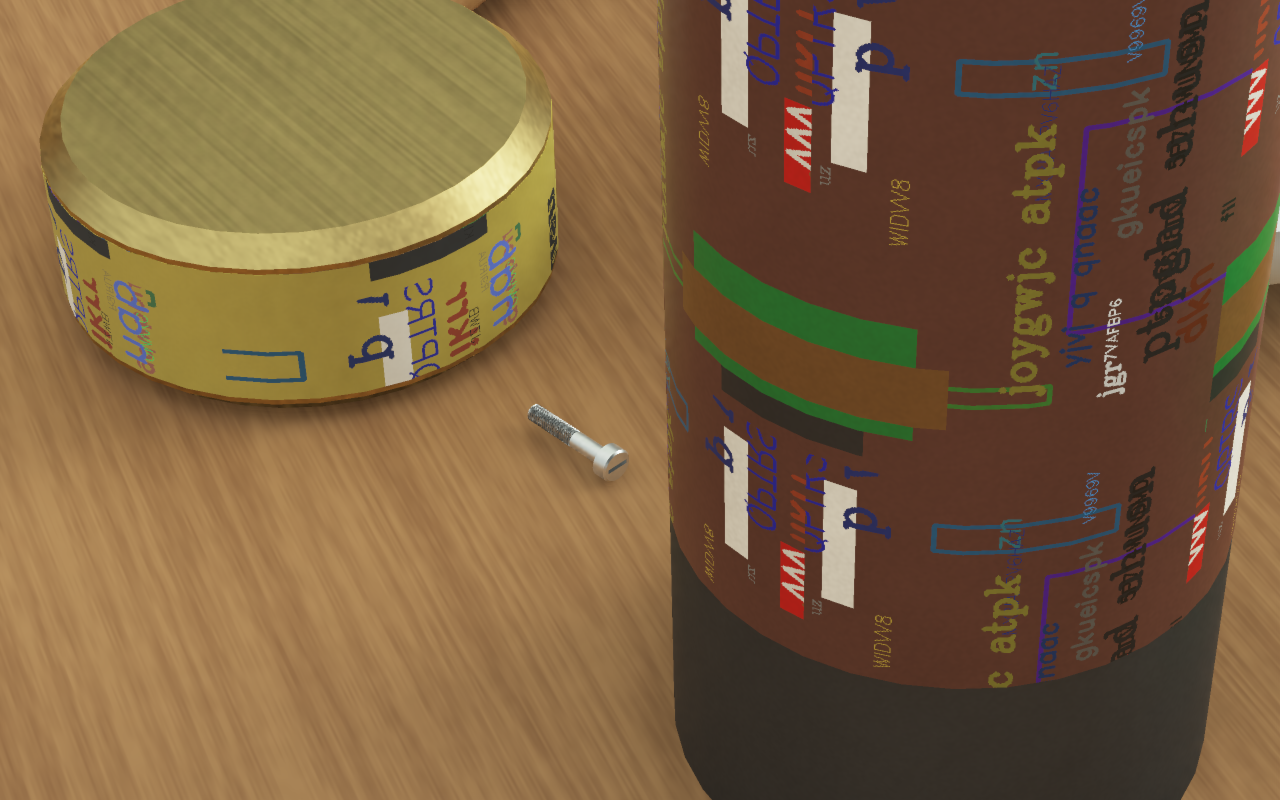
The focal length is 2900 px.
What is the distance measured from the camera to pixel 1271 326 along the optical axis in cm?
48.4

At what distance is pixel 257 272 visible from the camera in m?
0.451

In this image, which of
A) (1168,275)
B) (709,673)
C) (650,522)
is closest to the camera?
(1168,275)

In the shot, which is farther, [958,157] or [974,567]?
[974,567]

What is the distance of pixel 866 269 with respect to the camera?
32.6 centimetres

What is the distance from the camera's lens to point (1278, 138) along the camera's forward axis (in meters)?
0.336

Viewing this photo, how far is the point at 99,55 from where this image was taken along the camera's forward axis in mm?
493

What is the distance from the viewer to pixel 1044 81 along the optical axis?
1.007ft

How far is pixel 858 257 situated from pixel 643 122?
214mm

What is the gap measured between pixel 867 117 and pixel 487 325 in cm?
17.0

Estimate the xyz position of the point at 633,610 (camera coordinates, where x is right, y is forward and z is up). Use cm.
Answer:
(-0.1, 43.4, -3.1)

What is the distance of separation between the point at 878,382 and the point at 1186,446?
4.2cm

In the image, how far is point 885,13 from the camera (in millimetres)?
304

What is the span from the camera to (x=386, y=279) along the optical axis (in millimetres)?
456

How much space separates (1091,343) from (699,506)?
0.208ft

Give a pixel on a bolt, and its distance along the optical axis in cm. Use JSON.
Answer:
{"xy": [601, 456], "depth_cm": 45.4}

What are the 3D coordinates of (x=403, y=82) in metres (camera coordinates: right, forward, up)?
(-0.039, 0.484, 0.053)

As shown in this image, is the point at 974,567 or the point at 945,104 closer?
the point at 945,104
